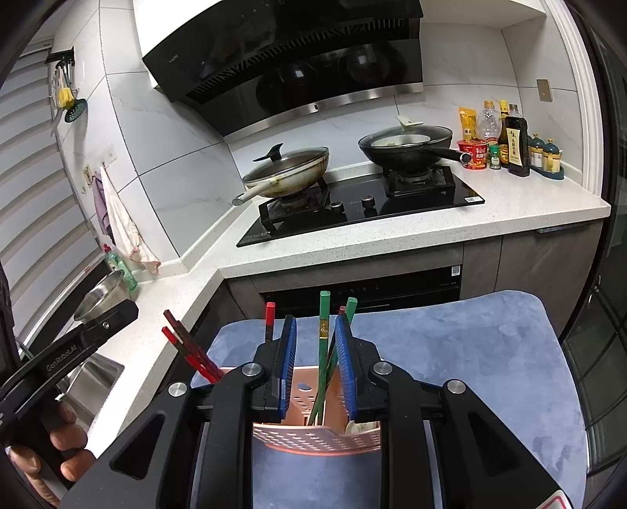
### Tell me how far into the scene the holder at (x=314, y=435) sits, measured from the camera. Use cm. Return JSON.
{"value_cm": 18.4}

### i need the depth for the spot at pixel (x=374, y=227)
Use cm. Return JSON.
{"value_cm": 59.2}

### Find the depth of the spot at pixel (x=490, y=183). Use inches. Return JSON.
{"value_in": 24.5}

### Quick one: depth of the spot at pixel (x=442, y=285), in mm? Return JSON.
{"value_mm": 603}

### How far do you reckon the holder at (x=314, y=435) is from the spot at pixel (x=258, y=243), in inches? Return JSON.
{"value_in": 23.9}

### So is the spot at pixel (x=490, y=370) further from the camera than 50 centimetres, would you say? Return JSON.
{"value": false}

